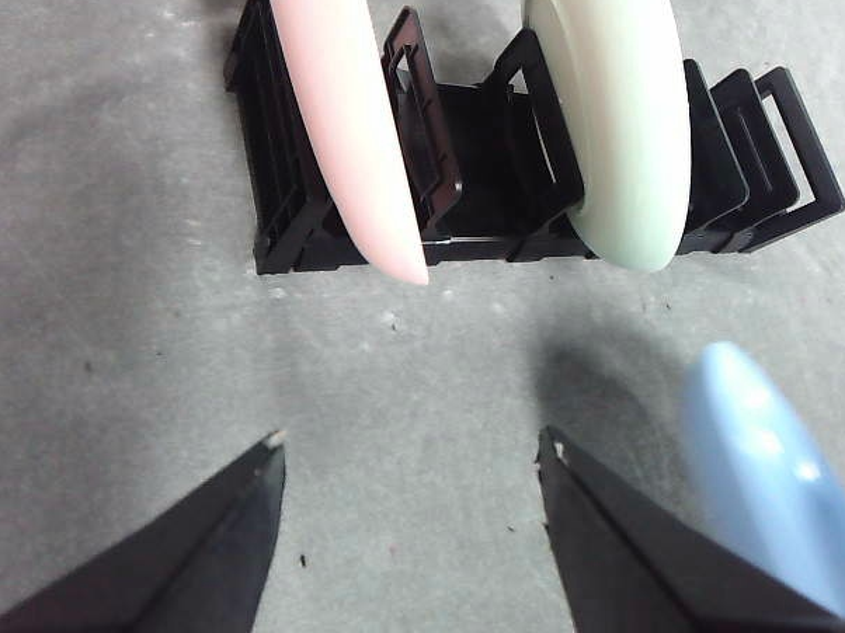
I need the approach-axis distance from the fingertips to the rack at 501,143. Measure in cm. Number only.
30.4
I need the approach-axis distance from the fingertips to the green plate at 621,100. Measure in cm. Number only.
16.7
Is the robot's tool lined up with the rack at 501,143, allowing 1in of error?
No
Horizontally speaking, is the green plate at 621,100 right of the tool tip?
Yes
